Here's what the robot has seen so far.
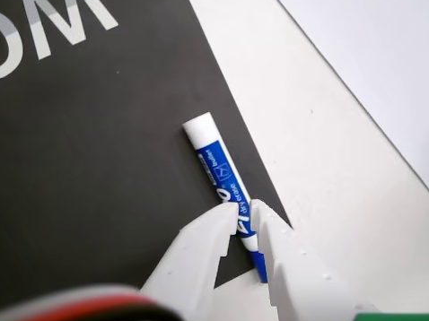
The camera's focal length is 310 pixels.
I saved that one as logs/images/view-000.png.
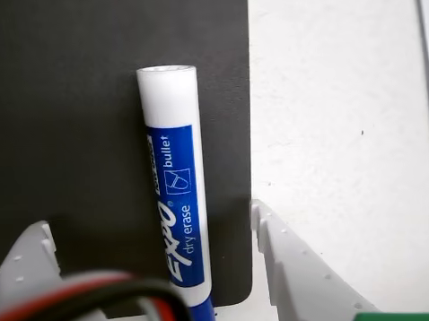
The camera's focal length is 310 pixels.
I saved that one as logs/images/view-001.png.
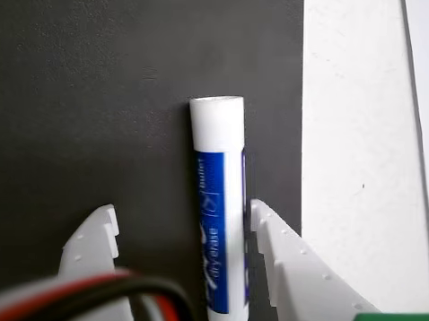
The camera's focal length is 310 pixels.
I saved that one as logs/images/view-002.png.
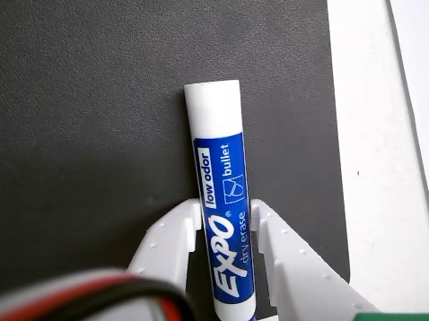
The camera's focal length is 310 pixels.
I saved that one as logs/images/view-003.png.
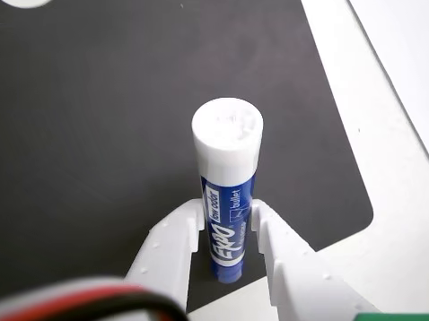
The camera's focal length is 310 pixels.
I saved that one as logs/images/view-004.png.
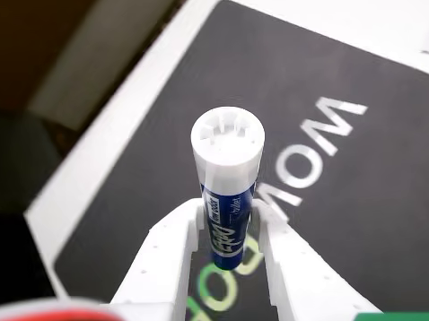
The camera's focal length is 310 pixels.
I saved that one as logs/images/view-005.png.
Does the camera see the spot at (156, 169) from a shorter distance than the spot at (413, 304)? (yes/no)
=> No.
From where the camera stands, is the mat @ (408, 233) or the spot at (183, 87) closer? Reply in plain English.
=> The mat @ (408, 233) is nearer.
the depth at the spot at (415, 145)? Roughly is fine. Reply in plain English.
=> Looks like 23 cm.
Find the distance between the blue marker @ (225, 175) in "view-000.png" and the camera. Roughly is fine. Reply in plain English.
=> Close to 18 cm.
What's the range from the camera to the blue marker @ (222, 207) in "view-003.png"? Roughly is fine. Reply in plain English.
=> Depth: 13 cm.
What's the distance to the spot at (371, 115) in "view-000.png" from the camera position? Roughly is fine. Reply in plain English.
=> Around 21 cm.
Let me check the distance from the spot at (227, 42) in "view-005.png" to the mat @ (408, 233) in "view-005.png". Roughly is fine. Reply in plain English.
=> Straight line: 26 cm.
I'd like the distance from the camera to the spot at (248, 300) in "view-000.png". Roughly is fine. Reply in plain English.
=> Approximately 21 cm.
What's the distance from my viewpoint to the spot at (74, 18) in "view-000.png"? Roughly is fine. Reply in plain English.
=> The spot at (74, 18) in "view-000.png" sits about 18 cm away.
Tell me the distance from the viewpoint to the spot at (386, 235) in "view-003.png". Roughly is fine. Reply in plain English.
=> 18 cm or so.
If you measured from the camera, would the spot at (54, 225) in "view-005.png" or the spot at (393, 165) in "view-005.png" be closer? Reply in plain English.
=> The spot at (393, 165) in "view-005.png", I think.
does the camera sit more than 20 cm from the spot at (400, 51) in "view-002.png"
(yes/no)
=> No.
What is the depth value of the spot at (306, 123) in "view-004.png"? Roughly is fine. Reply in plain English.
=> It's about 17 cm away.
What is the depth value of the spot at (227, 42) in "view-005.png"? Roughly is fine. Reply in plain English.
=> Estimated at 35 cm.
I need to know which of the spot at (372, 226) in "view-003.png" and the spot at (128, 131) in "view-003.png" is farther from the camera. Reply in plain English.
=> The spot at (372, 226) in "view-003.png" is deeper.
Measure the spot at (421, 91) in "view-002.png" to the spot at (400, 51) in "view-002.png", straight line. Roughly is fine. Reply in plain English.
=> About 2 cm apart.
